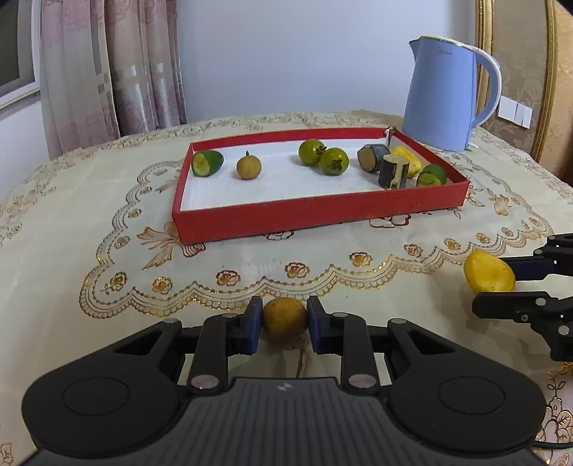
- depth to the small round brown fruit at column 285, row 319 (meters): 0.13
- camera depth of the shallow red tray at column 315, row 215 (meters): 0.23
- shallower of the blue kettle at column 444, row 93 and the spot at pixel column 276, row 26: blue kettle at column 444, row 93
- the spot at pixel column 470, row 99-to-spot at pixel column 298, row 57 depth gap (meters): 0.57
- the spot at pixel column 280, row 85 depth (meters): 1.05
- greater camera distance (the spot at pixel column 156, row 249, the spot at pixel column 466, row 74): spot at pixel column 466, row 74
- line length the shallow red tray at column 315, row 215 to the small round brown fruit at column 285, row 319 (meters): 0.12
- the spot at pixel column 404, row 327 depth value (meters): 0.09
